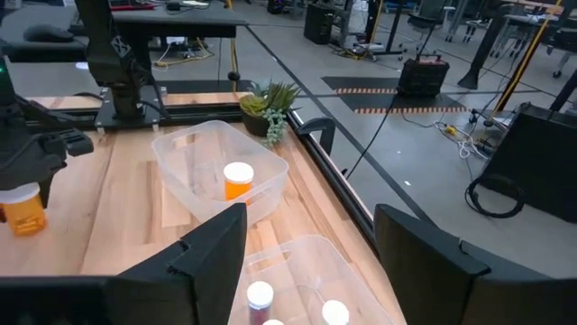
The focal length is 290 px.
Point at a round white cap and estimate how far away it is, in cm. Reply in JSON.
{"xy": [259, 292], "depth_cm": 29.7}
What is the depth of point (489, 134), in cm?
265.6
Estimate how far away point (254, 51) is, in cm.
414.9
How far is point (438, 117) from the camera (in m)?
2.963
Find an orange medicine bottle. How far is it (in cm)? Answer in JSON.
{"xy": [21, 202], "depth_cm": 36.9}
